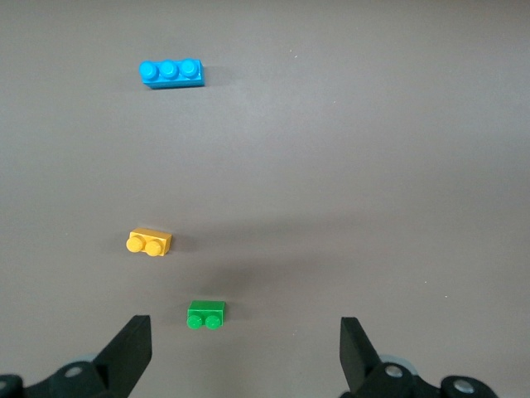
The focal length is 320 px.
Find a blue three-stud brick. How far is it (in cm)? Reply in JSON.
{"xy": [172, 73], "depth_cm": 50.2}
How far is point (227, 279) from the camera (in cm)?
60.2
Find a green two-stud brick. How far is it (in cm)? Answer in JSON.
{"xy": [205, 314], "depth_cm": 56.8}
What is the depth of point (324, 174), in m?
0.583
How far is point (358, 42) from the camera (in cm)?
55.3
